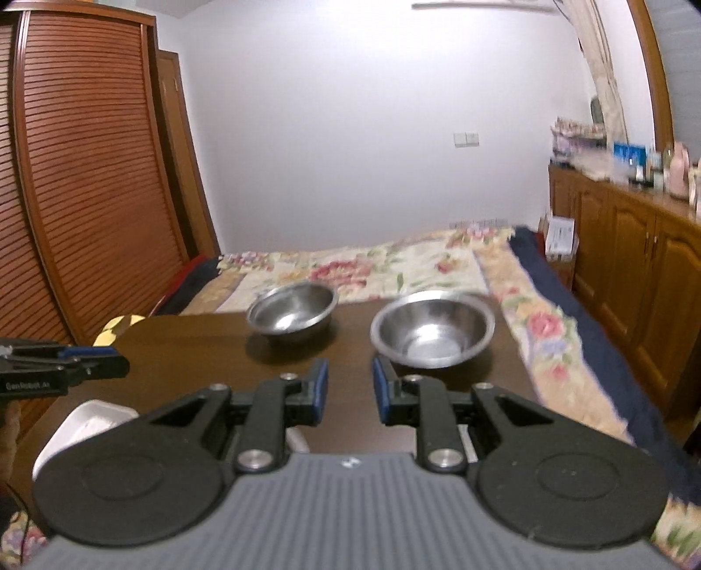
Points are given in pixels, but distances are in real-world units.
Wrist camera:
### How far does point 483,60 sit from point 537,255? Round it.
141 centimeters

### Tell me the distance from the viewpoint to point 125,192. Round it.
100 centimeters

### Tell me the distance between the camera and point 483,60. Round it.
158 centimeters

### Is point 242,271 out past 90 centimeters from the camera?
yes

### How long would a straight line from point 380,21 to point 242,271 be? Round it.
178 centimeters

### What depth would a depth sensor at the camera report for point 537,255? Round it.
114 centimeters

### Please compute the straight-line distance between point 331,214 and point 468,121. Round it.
113 centimeters

